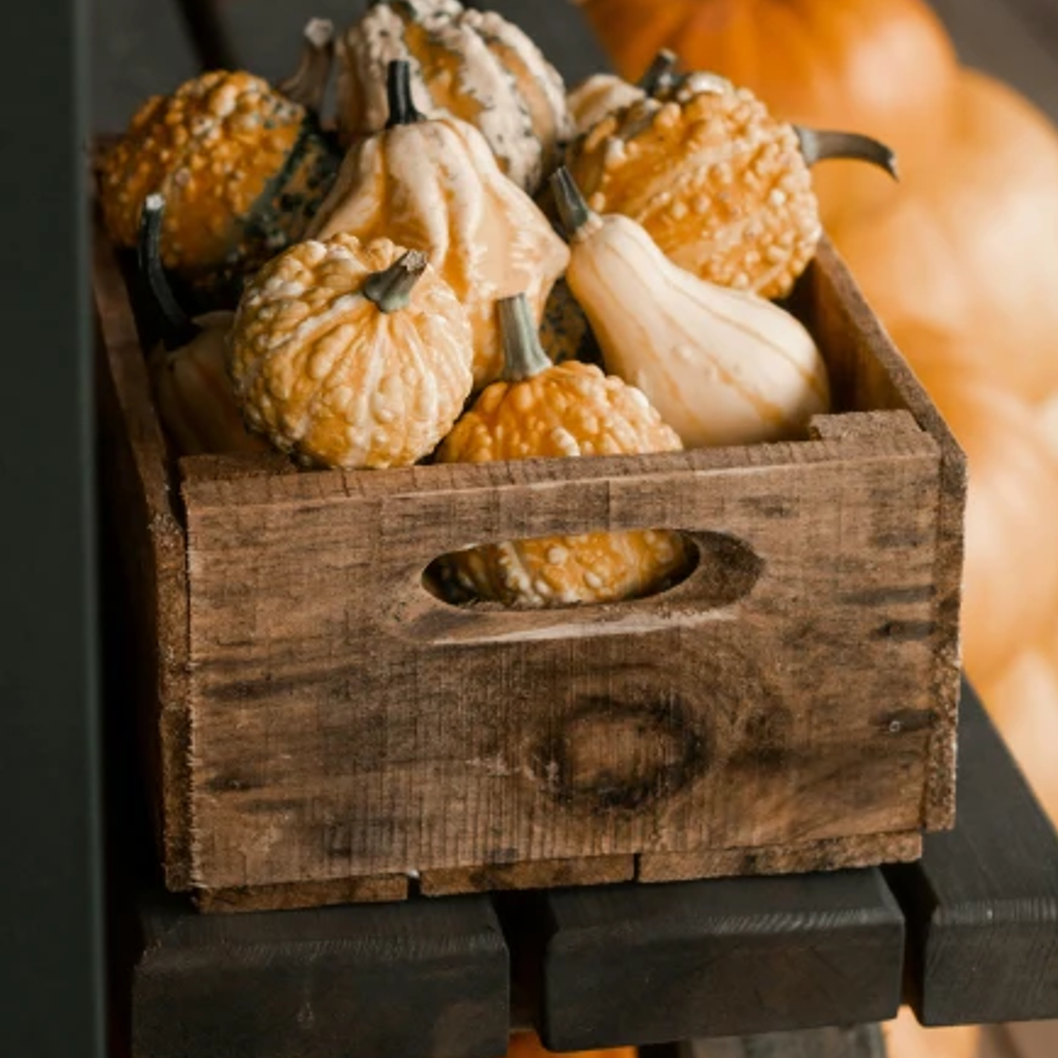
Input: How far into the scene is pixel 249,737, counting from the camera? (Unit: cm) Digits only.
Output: 147.1
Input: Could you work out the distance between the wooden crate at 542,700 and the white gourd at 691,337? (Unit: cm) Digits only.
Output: 15.6
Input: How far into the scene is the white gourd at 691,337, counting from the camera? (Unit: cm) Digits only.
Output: 155.0
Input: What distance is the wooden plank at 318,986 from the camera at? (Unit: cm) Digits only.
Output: 149.7
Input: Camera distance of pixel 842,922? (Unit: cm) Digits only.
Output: 153.0
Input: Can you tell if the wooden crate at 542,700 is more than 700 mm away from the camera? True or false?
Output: true
